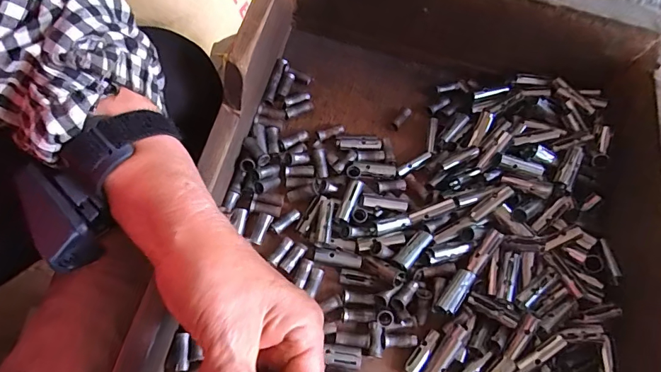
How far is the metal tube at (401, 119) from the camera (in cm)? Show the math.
Opposite edges: (409, 108), (392, 128)
Physical size ≈ 2.4 cm
Size in the image = √((409 − 392)² + (128 − 108)²) = 26 px
Focal length ≈ 440 px
Distance = focal length × physical size / size in the image = 440 × 2.4 / 26 = 40.6 cm
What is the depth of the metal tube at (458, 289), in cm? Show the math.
Opposite edges: (469, 270), (443, 312)
Physical size ≈ 3.6 cm
Size in the image = √((469 − 443)² + (312 − 270)²) = 49 px
Distance = focal length × physical size / size in the image = 440 × 3.6 / 49 = 32.3 cm
